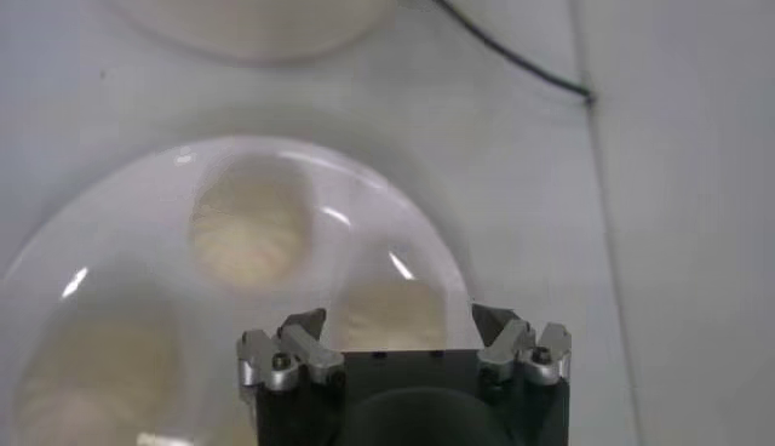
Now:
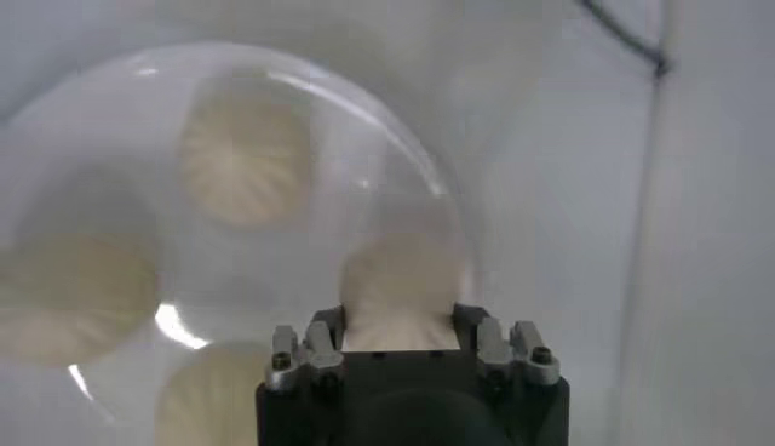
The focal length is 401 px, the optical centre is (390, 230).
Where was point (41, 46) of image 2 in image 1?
[66, 166]
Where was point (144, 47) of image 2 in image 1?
[153, 152]
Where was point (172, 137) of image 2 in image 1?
[184, 221]
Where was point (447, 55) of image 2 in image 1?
[409, 117]
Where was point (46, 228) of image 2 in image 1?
[76, 320]
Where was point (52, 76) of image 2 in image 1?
[76, 188]
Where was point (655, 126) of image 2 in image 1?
[598, 145]
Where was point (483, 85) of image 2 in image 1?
[445, 136]
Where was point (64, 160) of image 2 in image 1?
[91, 255]
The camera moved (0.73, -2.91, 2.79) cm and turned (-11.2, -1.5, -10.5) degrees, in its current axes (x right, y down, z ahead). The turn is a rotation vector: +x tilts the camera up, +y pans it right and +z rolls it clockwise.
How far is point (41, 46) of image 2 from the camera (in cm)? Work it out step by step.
Same point in image 1: (66, 166)
Lens distortion: small
With the camera's turn undone = (66, 166) rotated by (11.2, 1.5, 10.5) degrees = (87, 23)
Parallax in x = 87 - 41 = 46 px
Pixels from centre = 87 - 390 = -303 px
Depth = (focal length * move right - pixels from centre * move ahead) / parallax = (401 * 0.73 - (-303) * 2.79) / 46 = (292.73 - (-845.37)) / 46 = 1138.1 / 46 = 24.7 cm
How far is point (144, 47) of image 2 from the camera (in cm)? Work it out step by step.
Same point in image 1: (153, 152)
Lens distortion: small
With the camera's turn undone = (153, 152) rotated by (11.2, 1.5, 10.5) degrees = (177, 24)
Parallax in x = 177 - 144 = 33 px
Pixels from centre = 177 - 390 = -213 px
Depth = (focal length * move right - pixels from centre * move ahead) / parallax = (401 * 0.73 - (-213) * 2.79) / 33 = (292.73 - (-594.27)) / 33 = 887 / 33 = 26.9 cm
